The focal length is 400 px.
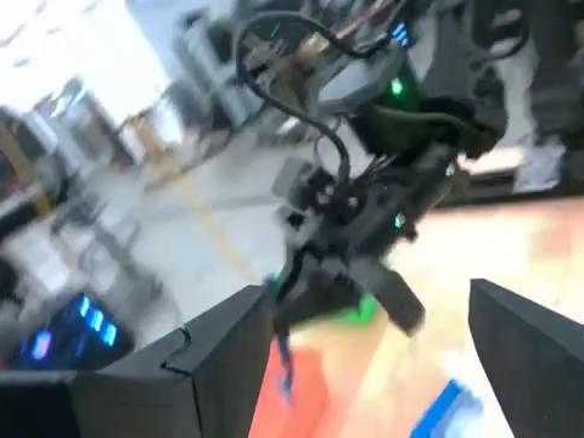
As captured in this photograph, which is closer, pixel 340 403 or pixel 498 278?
pixel 340 403

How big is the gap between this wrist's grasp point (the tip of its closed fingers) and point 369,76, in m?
0.189

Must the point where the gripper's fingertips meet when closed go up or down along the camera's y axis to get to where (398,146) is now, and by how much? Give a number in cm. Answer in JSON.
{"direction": "up", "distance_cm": 7.3}

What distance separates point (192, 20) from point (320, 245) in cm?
535.8

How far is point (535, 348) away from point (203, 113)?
5774 mm

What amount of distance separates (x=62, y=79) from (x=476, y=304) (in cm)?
526.8

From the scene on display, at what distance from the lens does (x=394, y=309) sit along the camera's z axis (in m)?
0.230

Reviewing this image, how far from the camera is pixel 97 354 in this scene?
2327mm

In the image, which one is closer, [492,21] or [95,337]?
[492,21]

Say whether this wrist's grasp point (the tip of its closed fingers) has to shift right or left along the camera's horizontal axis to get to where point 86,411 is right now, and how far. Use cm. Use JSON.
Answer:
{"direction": "left", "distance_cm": 4.1}

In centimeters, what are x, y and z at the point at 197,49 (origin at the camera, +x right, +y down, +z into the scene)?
(-114.3, -208.5, 498.1)

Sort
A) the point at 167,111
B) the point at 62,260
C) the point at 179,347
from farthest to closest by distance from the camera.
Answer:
the point at 167,111, the point at 62,260, the point at 179,347

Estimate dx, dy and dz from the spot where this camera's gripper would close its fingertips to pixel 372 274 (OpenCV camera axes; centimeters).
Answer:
(2.7, 1.2, 12.1)

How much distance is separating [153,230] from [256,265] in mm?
2059

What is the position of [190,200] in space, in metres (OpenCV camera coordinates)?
(-1.135, -0.213, 4.606)

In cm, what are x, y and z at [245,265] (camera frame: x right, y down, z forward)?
(-30.1, 30.9, 264.2)

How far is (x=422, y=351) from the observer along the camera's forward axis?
1.297 feet

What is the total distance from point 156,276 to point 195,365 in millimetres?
3248

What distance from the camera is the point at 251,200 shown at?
367.3 cm

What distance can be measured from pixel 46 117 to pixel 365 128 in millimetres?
5013

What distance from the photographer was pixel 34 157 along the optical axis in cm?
325.9

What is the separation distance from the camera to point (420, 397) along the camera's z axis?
0.354 m

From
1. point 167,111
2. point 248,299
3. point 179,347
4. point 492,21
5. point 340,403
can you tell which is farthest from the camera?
point 167,111

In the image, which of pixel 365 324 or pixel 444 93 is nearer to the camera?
pixel 444 93

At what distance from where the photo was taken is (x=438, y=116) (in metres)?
0.276

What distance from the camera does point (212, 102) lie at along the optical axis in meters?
5.390

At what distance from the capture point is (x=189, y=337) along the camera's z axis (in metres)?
0.072
